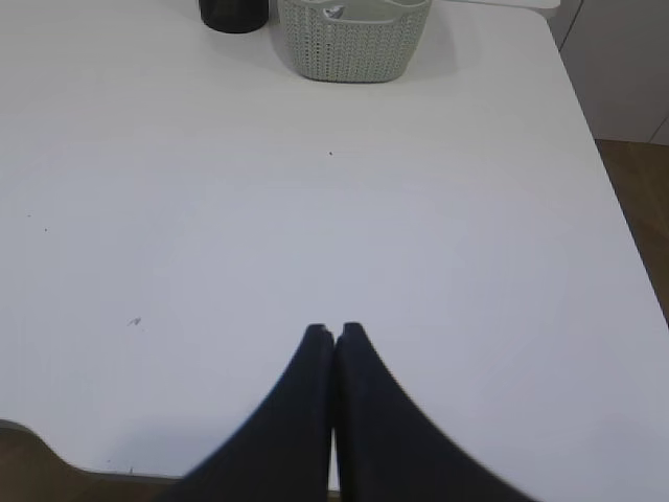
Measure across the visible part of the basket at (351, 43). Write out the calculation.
Physical span ~ 13.5 cm
Opposite edges: (284, 41), (418, 41)
Span in pixels = 418 - 284 = 134 px
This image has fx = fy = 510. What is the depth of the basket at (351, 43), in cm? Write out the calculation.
Distance = focal length * physical span / span in pixels = 510 * 13.5 / 134 = 51.4 cm
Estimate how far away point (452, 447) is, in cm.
7.1
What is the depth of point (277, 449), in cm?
7.0
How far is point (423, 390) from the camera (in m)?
0.34
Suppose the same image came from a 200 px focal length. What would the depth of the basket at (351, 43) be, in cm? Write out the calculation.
Distance = focal length * physical span / span in pixels = 200 * 13.5 / 134 = 20.1 cm
